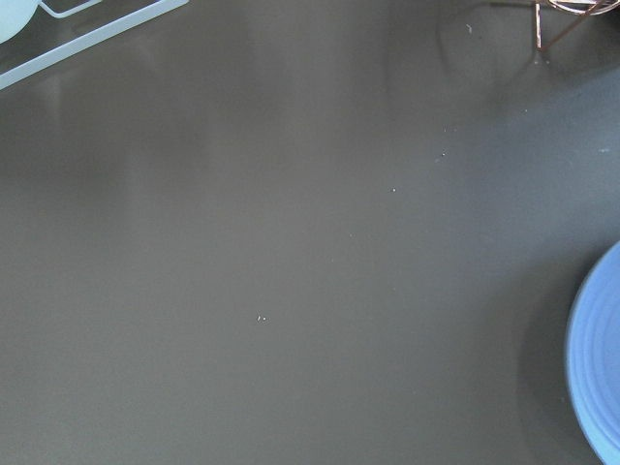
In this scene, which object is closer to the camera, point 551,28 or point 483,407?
point 483,407

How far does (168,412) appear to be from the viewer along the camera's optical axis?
33.2 centimetres

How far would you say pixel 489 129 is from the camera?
0.36 meters

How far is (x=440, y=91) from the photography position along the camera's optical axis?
0.36m

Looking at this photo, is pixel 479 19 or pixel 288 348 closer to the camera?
pixel 288 348

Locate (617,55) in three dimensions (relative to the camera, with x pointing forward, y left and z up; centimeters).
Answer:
(36.8, -25.2, 14.8)

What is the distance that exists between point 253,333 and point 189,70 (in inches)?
8.23

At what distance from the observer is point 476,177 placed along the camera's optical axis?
35.5 centimetres

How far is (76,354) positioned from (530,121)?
0.39 metres

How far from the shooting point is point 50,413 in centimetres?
32.8

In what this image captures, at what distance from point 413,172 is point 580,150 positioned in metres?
0.14

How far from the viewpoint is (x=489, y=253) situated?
35.2cm

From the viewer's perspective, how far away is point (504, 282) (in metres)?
0.35

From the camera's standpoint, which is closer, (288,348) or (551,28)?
(288,348)

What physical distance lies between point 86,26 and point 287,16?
155mm

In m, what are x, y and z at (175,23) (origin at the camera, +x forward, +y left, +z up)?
(0.352, 0.105, 0.166)

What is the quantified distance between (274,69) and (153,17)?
0.10 m

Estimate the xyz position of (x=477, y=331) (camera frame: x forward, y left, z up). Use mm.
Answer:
(347, -128, -74)

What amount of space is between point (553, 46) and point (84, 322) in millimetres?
426

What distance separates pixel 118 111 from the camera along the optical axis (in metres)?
0.35

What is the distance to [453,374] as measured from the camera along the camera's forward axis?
13.54 inches
